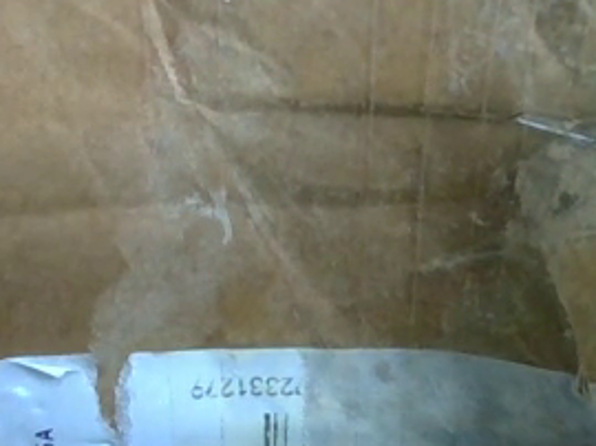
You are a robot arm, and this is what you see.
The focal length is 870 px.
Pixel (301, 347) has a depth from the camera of 7.7 centimeters.
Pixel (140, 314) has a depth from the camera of 7.5 centimeters.
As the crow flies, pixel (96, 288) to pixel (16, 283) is 0.7 centimeters.
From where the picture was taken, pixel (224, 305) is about 7.5 centimeters away.
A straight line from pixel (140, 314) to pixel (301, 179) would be 1.8 centimeters long.
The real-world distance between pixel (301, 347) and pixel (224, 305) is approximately 0.8 centimeters.
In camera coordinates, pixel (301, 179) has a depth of 7.0 centimeters.
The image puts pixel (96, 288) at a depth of 7.4 centimeters.
